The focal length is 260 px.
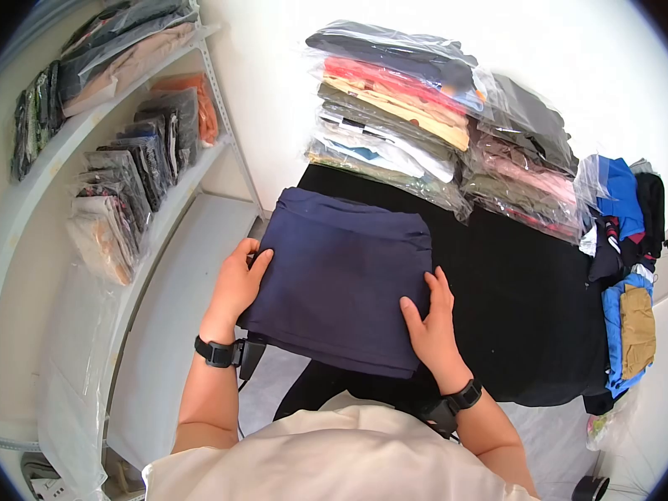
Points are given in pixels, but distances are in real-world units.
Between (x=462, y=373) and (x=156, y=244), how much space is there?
764 millimetres

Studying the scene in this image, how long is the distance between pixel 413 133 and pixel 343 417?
1.577 ft

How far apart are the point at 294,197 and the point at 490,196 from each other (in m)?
0.41

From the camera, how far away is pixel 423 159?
0.46m

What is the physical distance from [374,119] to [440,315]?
0.35 meters

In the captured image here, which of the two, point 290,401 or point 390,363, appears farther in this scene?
point 290,401

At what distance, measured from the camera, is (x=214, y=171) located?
41.48 inches

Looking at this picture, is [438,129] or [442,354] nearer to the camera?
[442,354]

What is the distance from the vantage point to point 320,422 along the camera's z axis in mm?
295

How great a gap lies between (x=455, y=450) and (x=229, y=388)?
1.016 ft

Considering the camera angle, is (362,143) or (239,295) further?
(362,143)

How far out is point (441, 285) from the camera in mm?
369

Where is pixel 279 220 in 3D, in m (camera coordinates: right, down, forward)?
(-0.084, -0.047, 0.389)

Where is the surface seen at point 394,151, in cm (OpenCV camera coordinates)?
(11.6, -19.1, 46.2)

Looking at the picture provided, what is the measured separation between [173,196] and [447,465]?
88.2 centimetres

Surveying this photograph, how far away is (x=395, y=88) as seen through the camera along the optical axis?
0.39m

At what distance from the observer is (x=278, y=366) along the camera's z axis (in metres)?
1.00

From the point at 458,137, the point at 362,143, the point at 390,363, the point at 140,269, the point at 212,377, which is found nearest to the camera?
the point at 212,377

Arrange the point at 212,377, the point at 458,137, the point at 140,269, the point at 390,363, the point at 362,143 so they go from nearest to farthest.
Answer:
the point at 212,377 < the point at 390,363 < the point at 458,137 < the point at 362,143 < the point at 140,269

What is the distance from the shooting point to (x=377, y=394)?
18.71 inches

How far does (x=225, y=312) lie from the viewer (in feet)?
1.04

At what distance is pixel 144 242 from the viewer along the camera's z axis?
0.55 metres

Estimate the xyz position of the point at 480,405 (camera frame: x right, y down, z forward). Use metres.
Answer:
(0.210, 0.220, 0.274)
